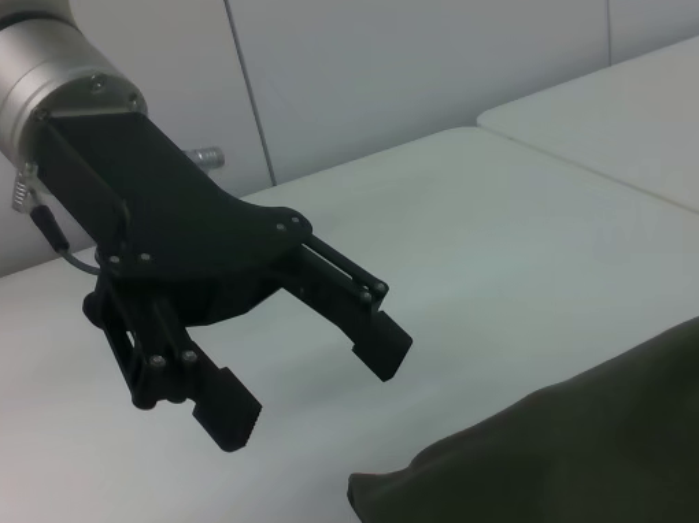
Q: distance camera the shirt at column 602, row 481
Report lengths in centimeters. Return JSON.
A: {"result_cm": 34.9}
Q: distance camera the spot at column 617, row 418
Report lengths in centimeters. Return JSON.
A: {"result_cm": 38.1}
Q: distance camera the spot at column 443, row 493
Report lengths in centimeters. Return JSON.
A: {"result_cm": 36.3}
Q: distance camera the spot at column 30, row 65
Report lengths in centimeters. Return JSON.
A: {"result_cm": 32.6}
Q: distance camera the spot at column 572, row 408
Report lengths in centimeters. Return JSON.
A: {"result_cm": 39.7}
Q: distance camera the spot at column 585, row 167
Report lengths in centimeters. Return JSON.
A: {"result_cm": 64.2}
